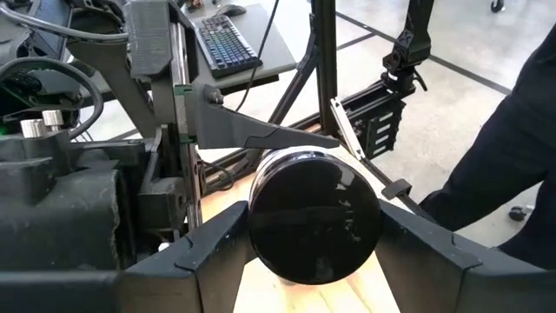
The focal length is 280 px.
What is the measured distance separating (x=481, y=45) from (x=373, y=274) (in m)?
2.743

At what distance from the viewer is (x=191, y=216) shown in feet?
0.492

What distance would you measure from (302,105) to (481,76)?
199.8cm

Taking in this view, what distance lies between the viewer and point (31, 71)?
153mm

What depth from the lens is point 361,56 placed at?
2.565 meters

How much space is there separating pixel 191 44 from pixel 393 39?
297.0cm

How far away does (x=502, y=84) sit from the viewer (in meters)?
2.006

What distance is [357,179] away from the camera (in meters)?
0.091

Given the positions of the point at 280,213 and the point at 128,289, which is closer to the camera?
the point at 128,289

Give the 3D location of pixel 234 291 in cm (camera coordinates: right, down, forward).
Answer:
(-1.4, 4.2, 8.8)

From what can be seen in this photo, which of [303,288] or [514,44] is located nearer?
[303,288]

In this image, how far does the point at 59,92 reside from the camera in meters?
0.166

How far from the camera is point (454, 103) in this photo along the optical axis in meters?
1.954

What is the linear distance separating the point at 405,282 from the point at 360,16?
3577 millimetres

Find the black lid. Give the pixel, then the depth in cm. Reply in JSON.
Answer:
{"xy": [314, 216], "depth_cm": 9.1}

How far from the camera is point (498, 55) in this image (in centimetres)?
225.5

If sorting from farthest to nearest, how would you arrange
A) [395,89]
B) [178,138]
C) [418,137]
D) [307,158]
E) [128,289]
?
[418,137] → [395,89] → [178,138] → [307,158] → [128,289]

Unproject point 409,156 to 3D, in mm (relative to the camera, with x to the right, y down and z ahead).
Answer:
(782, -16, 1695)
